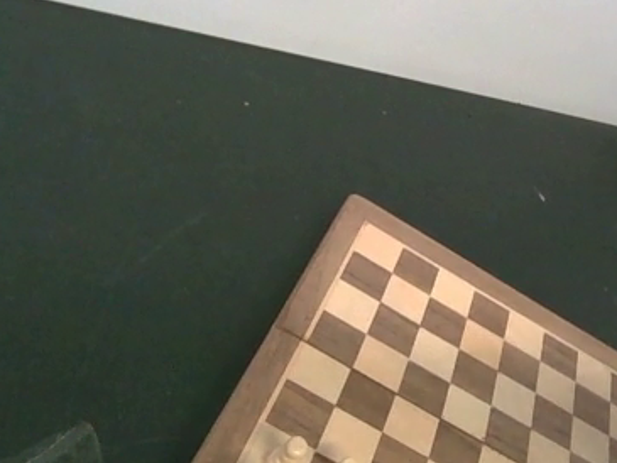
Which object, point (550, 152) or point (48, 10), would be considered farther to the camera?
point (550, 152)

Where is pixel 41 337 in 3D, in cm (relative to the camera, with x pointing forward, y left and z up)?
(35.5, 13.4, -5.4)

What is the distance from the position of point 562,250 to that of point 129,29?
412mm

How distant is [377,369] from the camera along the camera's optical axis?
0.39 meters

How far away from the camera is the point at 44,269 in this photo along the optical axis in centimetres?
38.1

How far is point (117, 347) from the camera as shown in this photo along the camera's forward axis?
365mm

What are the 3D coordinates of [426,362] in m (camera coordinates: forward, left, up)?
(0.404, -0.073, -0.081)

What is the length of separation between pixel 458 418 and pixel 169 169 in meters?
0.25

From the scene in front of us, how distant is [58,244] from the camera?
395 millimetres

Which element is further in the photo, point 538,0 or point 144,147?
point 538,0

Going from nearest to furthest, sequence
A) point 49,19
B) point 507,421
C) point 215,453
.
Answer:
point 215,453
point 507,421
point 49,19

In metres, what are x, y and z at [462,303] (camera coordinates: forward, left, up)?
(0.452, -0.107, -0.050)

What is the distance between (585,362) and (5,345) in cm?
37.0

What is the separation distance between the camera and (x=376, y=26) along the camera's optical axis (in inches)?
25.89

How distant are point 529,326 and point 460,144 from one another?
0.23m

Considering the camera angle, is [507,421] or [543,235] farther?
[543,235]

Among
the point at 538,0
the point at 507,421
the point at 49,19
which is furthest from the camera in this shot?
the point at 538,0

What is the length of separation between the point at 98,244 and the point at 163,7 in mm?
281

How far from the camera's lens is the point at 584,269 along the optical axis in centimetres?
57.4

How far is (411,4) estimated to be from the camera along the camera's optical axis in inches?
25.42

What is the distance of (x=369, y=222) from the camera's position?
470mm

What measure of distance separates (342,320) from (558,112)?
19.65 inches

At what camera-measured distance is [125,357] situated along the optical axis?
0.36 meters
